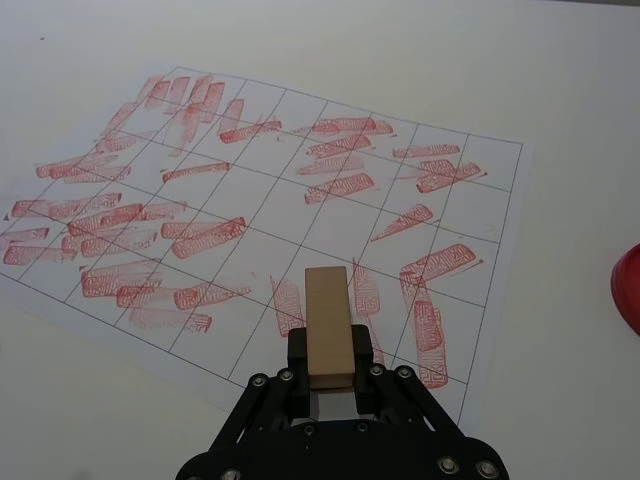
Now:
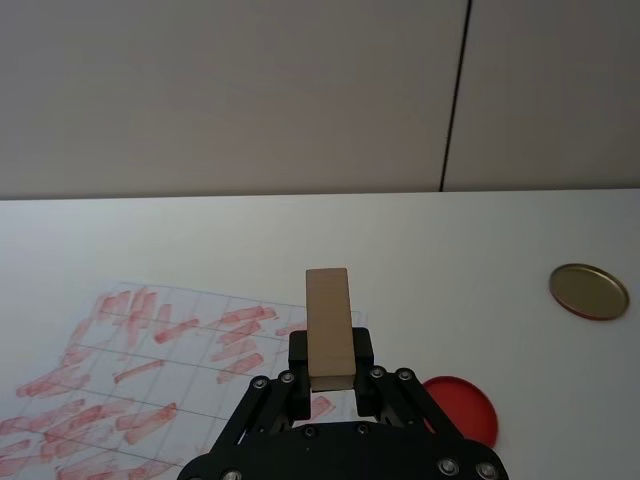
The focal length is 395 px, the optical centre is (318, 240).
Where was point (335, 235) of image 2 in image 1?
[484, 46]
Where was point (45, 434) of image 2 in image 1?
[69, 225]
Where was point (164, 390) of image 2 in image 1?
[229, 200]
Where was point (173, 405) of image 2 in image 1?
[241, 220]
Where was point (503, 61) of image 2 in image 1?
out of view
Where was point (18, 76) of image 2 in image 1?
out of view
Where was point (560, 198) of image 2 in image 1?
out of view
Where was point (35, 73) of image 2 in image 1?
out of view
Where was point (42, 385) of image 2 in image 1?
[69, 169]
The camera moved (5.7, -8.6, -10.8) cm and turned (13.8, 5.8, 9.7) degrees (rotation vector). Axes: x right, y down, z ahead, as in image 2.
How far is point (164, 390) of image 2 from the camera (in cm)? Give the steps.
In image 1: (229, 200)
Lens distortion: small
Corrected for the turn = (229, 200) rotated by (-13.8, -5.8, -9.7) degrees = (187, 315)
Shift in y = 315 - 390 = -75 px
Pixels from centre = 315 - 240 = 75 px
Depth = (focal length * move down - pixels from centre * move ahead) / shift = (395 * (-8.6) - 75 * (-10.8)) / (-75) = (-3397 - (-810)) / (-75) = -2587 / (-75) = 34.5 cm
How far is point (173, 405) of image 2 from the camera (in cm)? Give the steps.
In image 1: (241, 220)
Lens distortion: small
Corrected for the turn = (241, 220) rotated by (-13.8, -5.8, -9.7) degrees = (202, 334)
Shift in y = 334 - 405 = -71 px
Pixels from centre = 334 - 240 = 94 px
Depth = (focal length * move down - pixels from centre * move ahead) / shift = (395 * (-8.6) - 94 * (-10.8)) / (-71) = (-3397 - (-1015.2)) / (-71) = -2381.8 / (-71) = 33.5 cm
